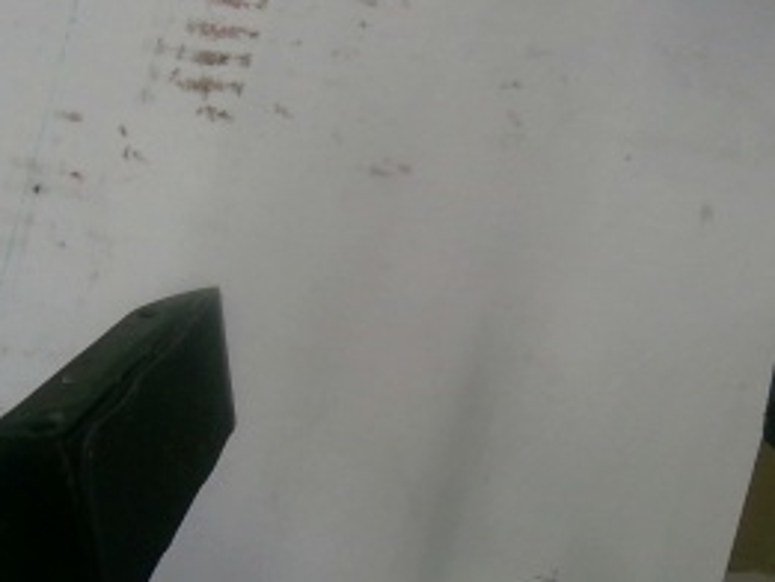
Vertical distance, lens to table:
244 millimetres.
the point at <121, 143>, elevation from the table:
0 millimetres.
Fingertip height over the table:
130 millimetres.
